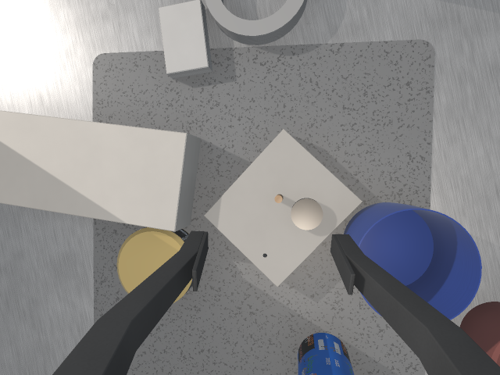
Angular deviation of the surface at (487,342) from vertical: 1°
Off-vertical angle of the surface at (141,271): 90°
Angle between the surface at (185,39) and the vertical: 90°
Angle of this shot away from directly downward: 8°
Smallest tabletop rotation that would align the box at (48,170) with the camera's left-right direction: 8°
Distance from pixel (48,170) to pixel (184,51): 7 inches
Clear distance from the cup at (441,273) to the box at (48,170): 6 inches
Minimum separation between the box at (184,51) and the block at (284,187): 4 inches
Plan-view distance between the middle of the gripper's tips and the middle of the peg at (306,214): 1 inch
